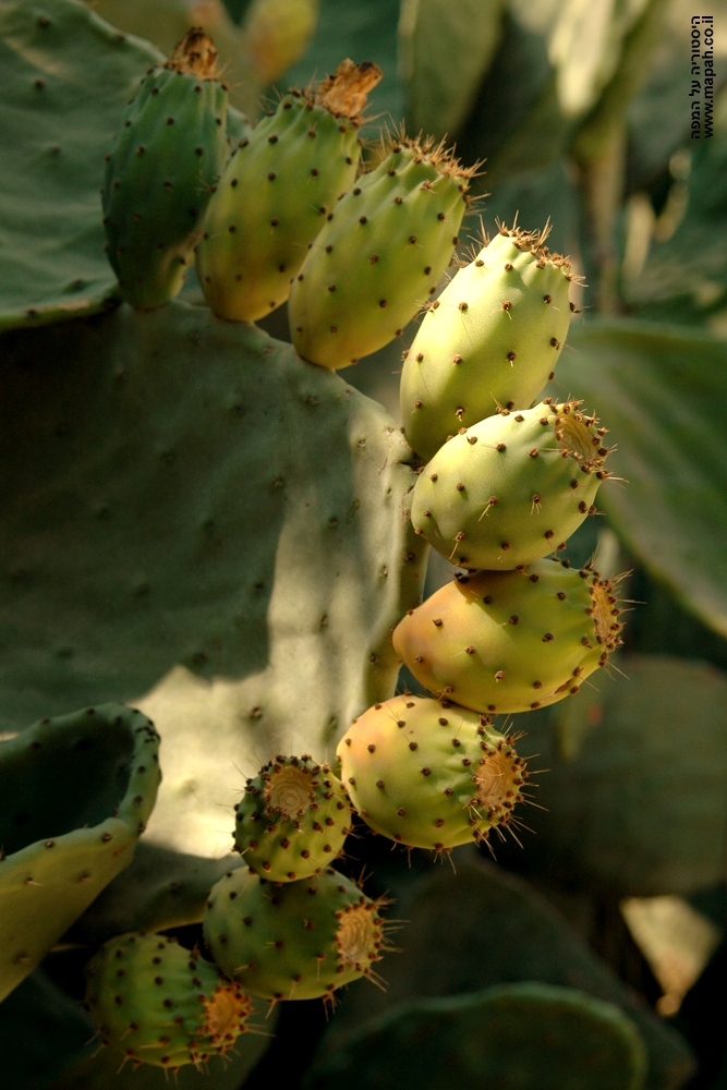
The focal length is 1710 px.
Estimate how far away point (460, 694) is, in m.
0.425
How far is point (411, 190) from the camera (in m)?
0.459
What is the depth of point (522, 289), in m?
0.422
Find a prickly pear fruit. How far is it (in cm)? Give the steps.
Position in the image: (166, 172)
Endpoints: (135, 305), (196, 28)
Span in the image = √((196 − 135)² + (305 − 28)²) = 284 px
Real span ≈ 8.5 cm
Distance = focal length × real span / span in the image = 1710 × 8.5 / 284 = 51.2 cm
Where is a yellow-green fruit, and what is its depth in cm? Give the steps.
Position in the image: (280, 193)
Endpoints: (215, 313), (352, 62)
Span in the image = √((352 − 215)² + (313 − 62)²) = 286 px
Real span ≈ 8.1 cm
Distance = focal length × real span / span in the image = 1710 × 8.1 / 286 = 48.4 cm
